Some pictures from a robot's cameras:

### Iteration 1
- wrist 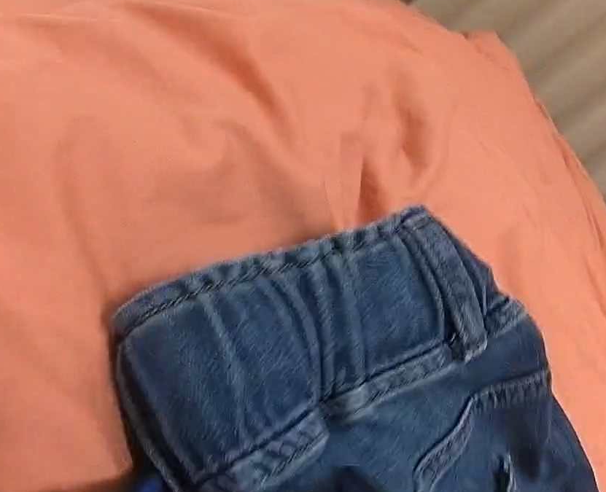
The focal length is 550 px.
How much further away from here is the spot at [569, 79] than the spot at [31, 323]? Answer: 1274 mm
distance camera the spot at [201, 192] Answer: 172 mm
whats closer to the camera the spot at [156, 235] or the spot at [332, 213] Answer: The spot at [156, 235]

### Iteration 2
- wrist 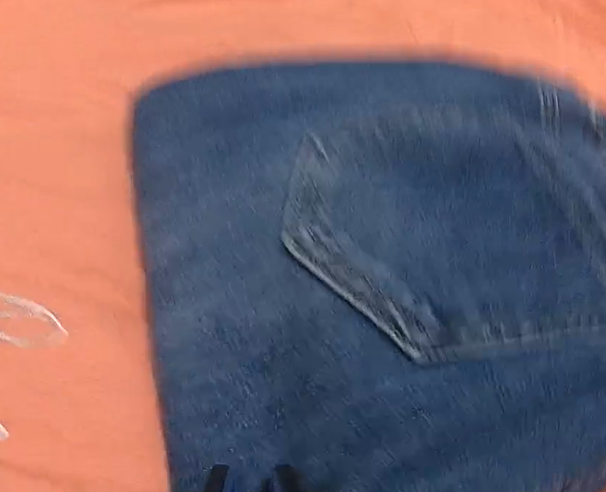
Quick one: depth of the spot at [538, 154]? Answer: 246 mm
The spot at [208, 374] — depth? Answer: 169 mm
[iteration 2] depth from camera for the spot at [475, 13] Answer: 547 mm
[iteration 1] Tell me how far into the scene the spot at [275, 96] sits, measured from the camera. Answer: 222 mm
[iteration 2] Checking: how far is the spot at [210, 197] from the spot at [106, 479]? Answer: 119 mm
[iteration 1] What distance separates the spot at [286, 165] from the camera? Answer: 205 mm
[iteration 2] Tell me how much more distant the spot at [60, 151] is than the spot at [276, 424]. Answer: 93 mm
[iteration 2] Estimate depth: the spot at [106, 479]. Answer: 146 mm
